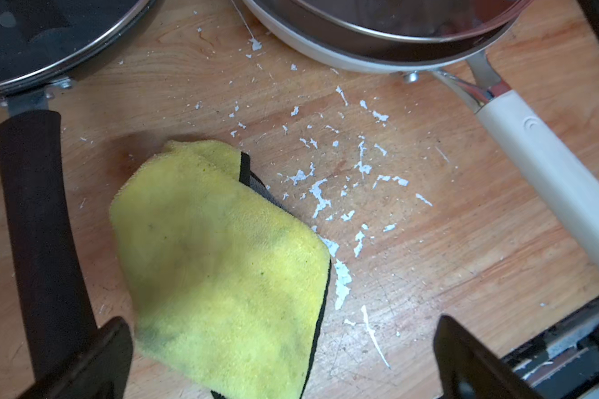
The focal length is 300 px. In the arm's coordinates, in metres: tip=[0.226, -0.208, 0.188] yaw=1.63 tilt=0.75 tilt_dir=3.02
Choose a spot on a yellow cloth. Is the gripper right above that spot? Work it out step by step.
Yellow cloth: at (225, 264)
Going straight down, the gripper lands at: (252, 284)
Error right in the image ~ -0.019 m
Error up in the image ~ 0.013 m
Image right, in the arm's axes = (cos(yaw), sin(yaw)) = (cos(1.63), sin(1.63)) = (-0.059, 0.998)
Image up, in the arm's axes = (-sin(yaw), cos(yaw)) = (-0.998, -0.059)
Move = error right * image right + error up * image up = -0.019 * (-0.059, 0.998) + 0.013 * (-0.998, -0.059) = (-0.012, -0.020) m
Target = tip + move = (0.226, -0.208) + (-0.012, -0.020) = (0.214, -0.228) m
Distance to move = sqrt((-0.012)**2 + (-0.020)**2) = 0.023 m
Lined up (within 0.02 m)? 0.023 >= 0.02, so no
